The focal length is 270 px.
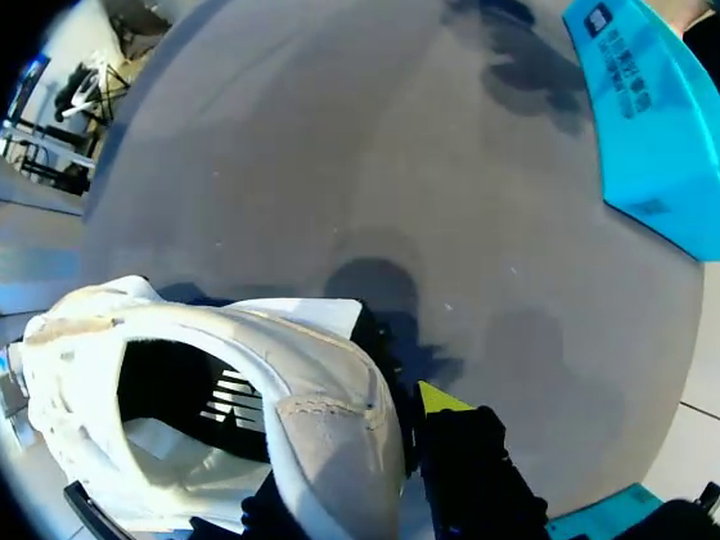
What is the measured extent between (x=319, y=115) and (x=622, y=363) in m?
0.393

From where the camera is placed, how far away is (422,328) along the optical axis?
0.629ft

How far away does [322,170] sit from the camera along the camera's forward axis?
0.199 m

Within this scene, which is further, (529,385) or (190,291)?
(190,291)

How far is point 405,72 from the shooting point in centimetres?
19.7

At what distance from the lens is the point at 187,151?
8.26 inches

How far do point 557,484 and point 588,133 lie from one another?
405 millimetres

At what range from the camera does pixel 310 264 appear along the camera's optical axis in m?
0.198

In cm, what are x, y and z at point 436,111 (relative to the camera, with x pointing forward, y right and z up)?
(19.4, 6.0, 13.6)

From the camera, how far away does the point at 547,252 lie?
18.5 cm

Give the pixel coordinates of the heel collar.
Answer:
(333, 437)

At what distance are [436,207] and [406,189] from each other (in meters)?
0.026

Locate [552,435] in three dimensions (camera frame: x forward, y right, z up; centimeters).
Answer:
(17.9, 18.5, -16.4)

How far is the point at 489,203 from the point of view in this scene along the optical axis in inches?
7.47

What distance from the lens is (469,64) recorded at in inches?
7.61

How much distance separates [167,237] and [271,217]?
0.115 m
